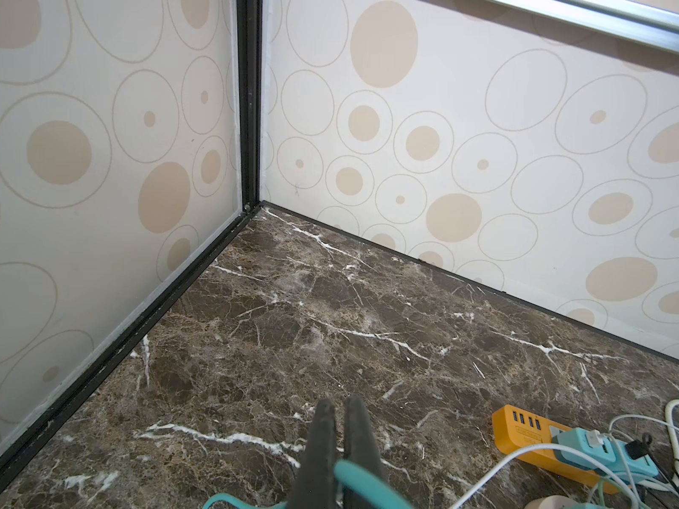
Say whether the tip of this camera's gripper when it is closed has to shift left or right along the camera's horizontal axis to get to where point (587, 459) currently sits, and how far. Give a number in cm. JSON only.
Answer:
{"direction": "right", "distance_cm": 28.2}

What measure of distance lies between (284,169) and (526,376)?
57.6 cm

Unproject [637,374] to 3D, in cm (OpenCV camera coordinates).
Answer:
(54.7, 20.6, 52.5)

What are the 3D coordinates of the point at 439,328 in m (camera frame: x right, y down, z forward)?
(0.175, 0.121, 0.498)

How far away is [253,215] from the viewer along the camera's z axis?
2.054 feet

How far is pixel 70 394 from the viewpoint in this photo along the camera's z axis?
0.354 metres

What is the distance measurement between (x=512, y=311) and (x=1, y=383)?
746 millimetres

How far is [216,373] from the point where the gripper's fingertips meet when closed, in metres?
0.329

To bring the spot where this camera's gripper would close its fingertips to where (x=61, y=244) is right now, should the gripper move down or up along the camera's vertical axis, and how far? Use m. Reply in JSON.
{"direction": "up", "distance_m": 0.061}

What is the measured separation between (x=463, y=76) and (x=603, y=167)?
264 millimetres

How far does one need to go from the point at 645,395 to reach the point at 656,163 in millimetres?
366

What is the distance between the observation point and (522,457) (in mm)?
369

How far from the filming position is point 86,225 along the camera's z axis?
1.065ft

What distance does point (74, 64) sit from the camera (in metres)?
0.263

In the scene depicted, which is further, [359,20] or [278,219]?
[278,219]

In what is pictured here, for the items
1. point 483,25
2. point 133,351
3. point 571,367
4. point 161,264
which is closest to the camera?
point 133,351

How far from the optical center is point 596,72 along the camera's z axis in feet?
1.299

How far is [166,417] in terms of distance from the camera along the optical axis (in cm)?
32.3

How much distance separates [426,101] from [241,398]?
0.499 m

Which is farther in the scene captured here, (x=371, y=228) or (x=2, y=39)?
(x=371, y=228)

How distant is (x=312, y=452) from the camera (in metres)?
0.069

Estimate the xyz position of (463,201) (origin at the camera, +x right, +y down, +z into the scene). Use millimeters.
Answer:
(241, -96, 555)

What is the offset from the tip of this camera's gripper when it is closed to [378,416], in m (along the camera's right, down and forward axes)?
(0.052, 0.148, 0.280)

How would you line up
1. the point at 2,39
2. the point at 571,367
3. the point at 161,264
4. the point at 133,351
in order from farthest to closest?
the point at 571,367, the point at 161,264, the point at 133,351, the point at 2,39

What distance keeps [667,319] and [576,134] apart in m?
0.432

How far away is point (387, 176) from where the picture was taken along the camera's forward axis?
1.855 ft
